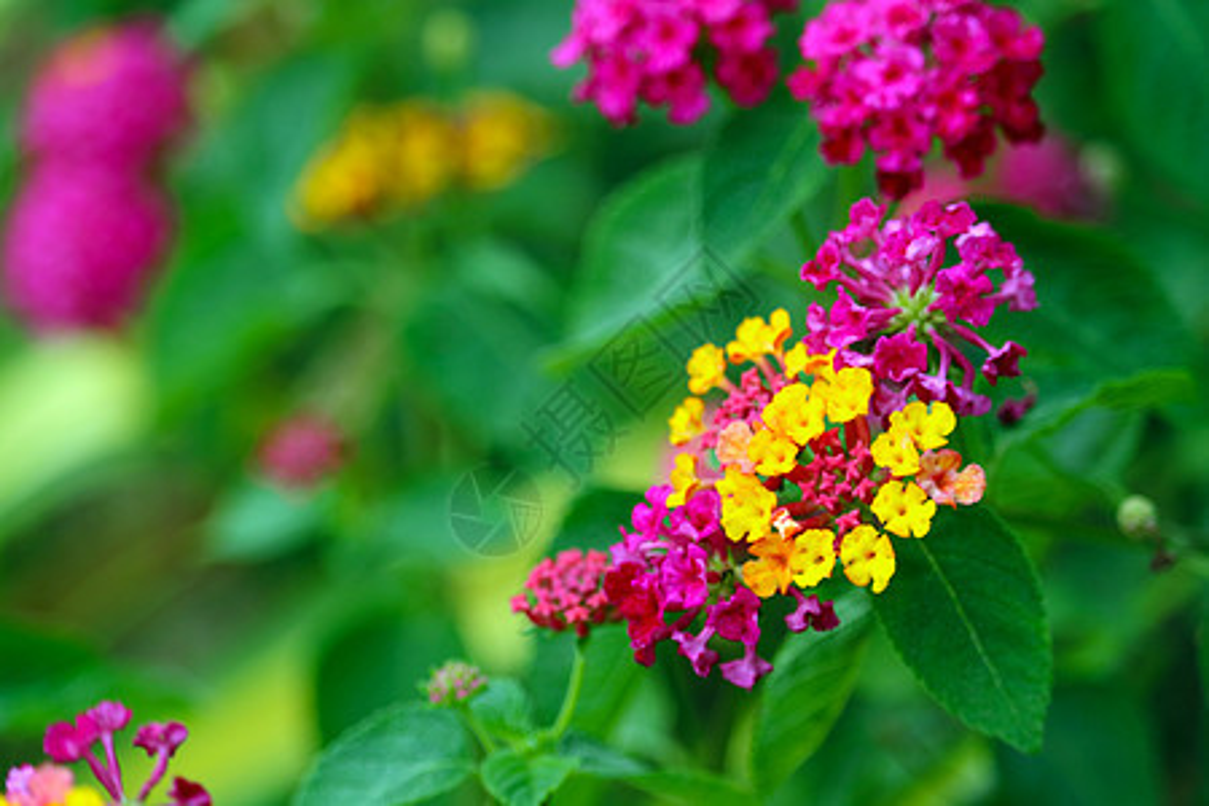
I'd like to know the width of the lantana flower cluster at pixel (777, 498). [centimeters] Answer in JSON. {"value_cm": 3.6}
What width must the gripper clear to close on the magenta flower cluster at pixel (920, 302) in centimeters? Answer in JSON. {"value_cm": 2.3}
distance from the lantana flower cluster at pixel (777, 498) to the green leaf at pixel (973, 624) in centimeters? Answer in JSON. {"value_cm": 2.4}
